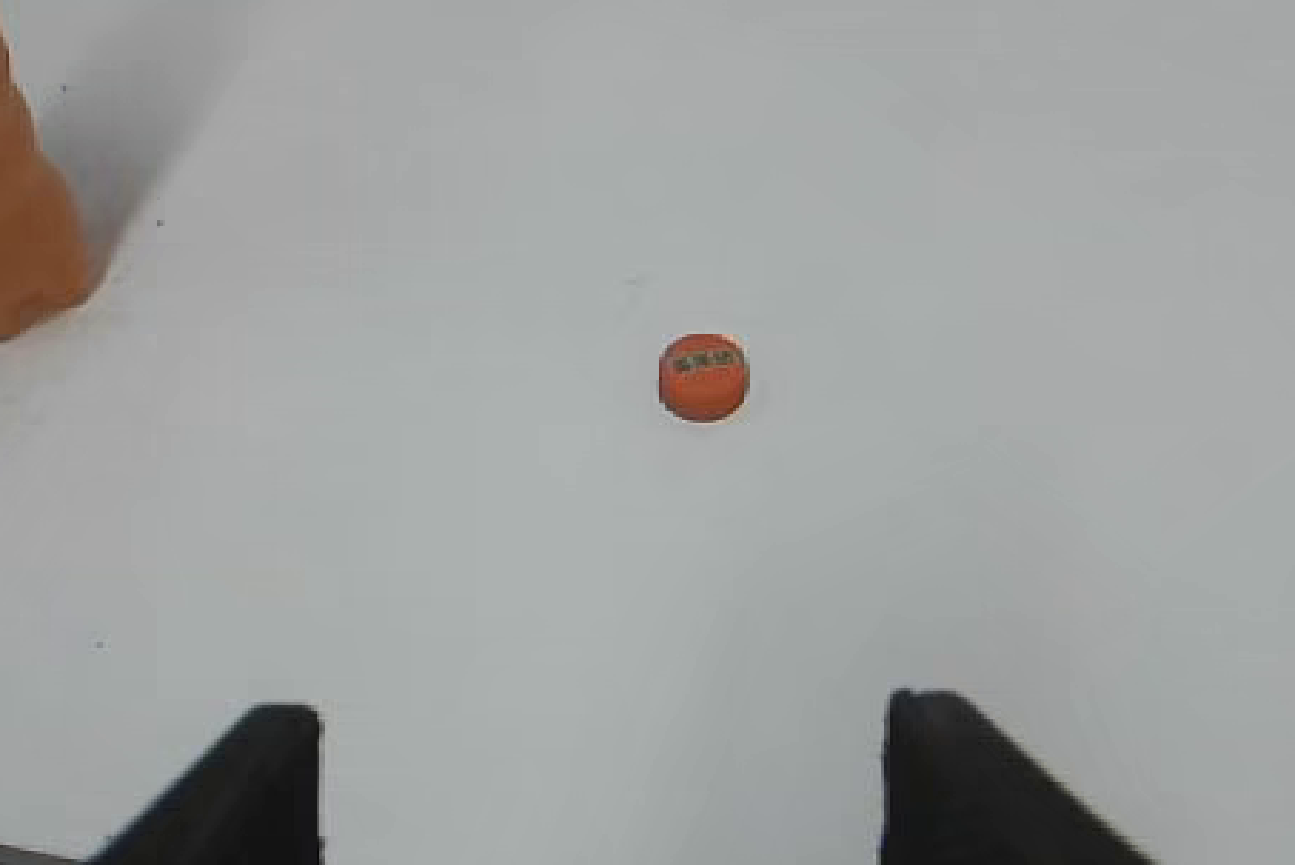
What's the range from the camera to the orange cap at x=705, y=378 (inches)? Tell me briefly.

From the viewpoint of this photo, the orange cap at x=705, y=378 is 17.3 inches away.

How wide is the orange cap at x=705, y=378 from the gripper's point of view (inches)? Tell me briefly.

Width-wise, the orange cap at x=705, y=378 comes in at 1.1 inches.

